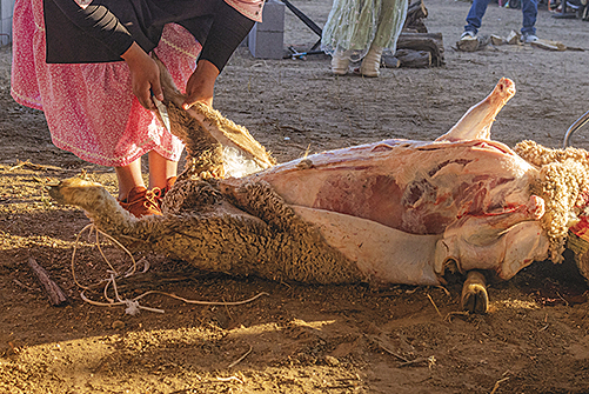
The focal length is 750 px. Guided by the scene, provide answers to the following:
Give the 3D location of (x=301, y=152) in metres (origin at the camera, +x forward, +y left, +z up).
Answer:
(4.54, -0.04, 0.27)

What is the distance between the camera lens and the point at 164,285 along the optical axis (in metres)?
2.74

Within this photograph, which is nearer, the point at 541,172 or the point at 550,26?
the point at 541,172

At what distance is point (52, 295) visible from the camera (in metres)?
2.60

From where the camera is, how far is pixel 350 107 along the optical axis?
5909 millimetres

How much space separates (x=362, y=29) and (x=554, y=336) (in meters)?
5.16

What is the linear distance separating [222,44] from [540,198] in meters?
1.41

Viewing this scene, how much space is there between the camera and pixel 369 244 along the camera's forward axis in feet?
8.56

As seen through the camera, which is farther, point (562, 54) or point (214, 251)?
point (562, 54)

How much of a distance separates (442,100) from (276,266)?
3.93 metres

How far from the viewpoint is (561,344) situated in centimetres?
239

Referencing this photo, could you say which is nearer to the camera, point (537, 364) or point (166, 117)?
point (537, 364)

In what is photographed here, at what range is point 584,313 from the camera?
2.57 meters

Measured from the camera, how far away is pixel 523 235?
2555mm

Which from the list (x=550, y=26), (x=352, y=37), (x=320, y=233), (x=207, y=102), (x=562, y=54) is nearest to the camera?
(x=320, y=233)

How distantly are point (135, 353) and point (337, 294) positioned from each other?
29.7 inches

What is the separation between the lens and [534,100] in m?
6.32

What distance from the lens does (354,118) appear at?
5527 mm

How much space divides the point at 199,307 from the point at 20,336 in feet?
1.87

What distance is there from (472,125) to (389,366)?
46.3 inches

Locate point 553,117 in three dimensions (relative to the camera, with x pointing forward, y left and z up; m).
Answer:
(5.68, -1.96, 0.61)

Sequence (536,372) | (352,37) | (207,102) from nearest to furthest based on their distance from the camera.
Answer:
(536,372) → (207,102) → (352,37)

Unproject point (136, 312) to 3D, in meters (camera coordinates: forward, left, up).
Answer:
(2.52, 0.52, -0.38)
